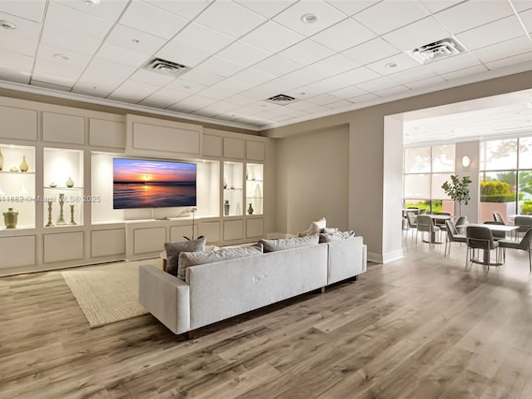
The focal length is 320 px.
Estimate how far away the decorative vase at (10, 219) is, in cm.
526.6
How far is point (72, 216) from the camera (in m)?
5.965
